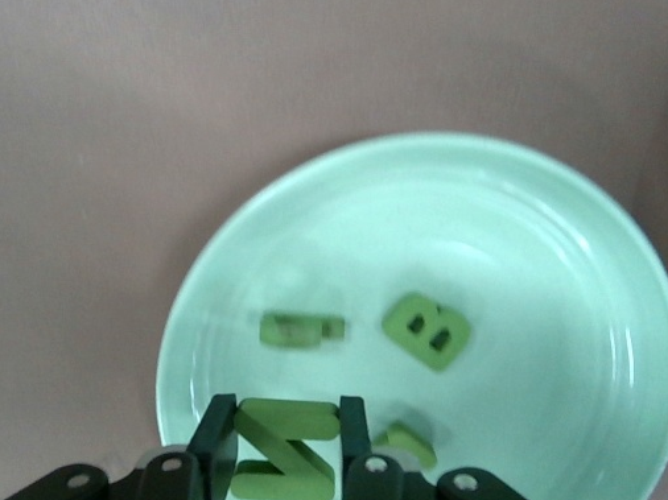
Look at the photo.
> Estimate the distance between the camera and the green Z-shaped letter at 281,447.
~15.3 cm
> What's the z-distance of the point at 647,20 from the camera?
~19.4 cm
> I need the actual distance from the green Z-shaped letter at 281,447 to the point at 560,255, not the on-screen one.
~12.8 cm
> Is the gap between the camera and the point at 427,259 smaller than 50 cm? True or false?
true
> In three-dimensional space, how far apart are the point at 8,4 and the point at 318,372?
~18.1 cm
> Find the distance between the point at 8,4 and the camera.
~18.1 cm
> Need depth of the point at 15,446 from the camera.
~21.4 cm
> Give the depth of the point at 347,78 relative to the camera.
~19.2 cm
